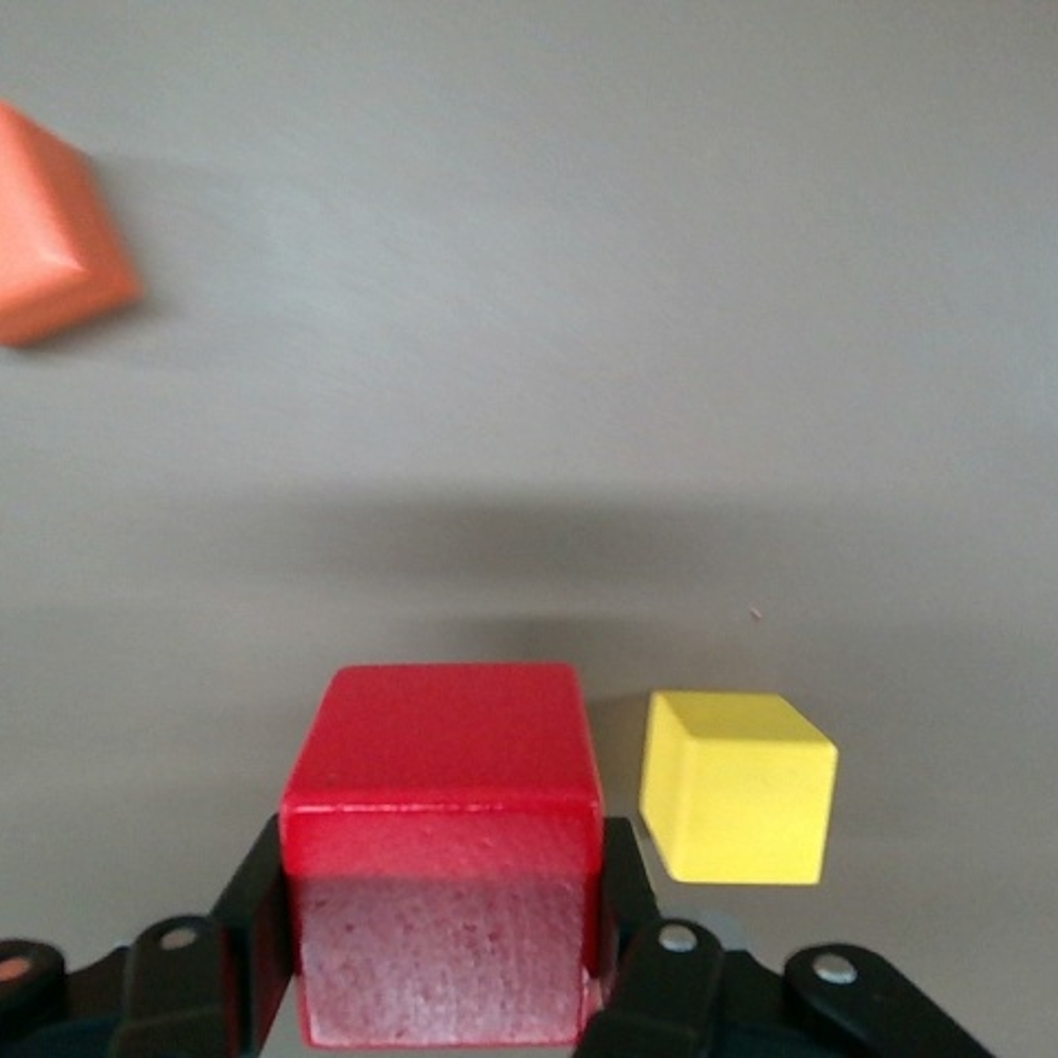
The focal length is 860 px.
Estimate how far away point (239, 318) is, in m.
0.281
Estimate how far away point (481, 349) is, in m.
0.288
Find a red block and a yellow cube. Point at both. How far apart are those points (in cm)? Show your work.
Red block: at (435, 803), depth ≈ 13.0 cm
Yellow cube: at (741, 787), depth ≈ 26.4 cm
Difference in the image plane ≈ 9.2 cm
Depth difference = 26.4 - 13.0 = 13.4 cm
Straight-line distance = sqrt(difference in the image plane^2 + depth difference^2) = sqrt(9.2^2 + 13.4^2) = 16.3 cm
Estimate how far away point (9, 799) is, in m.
0.307
